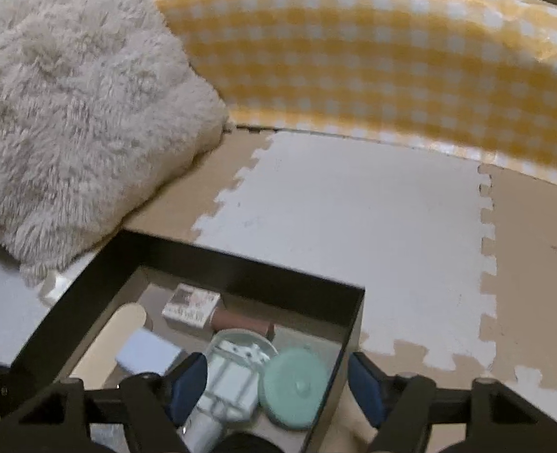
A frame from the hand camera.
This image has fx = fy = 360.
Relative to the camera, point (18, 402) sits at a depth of 7 inches.
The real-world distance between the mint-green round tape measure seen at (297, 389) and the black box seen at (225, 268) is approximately 4 inches.
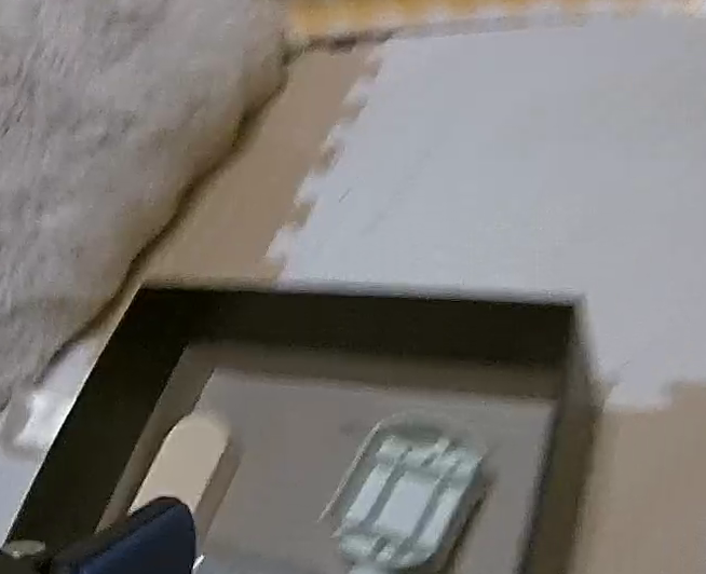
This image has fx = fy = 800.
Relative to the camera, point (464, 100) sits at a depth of 19 inches.
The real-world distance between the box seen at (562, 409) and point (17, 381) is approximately 12 inches.
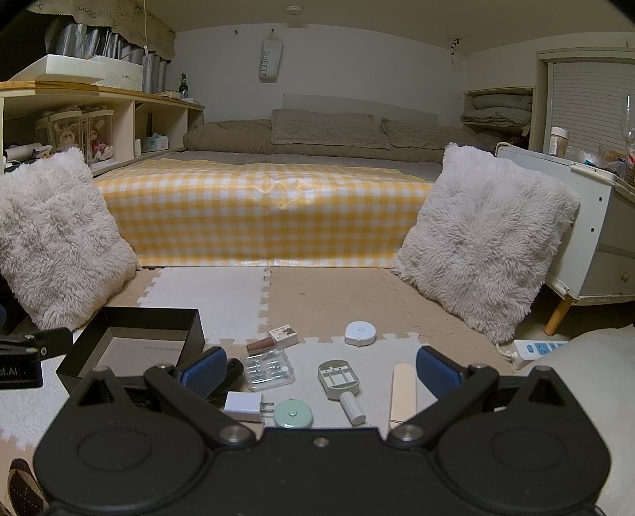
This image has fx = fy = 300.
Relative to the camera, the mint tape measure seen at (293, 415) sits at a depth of 13 inches.
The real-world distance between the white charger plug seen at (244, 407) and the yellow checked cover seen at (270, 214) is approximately 17 inches.
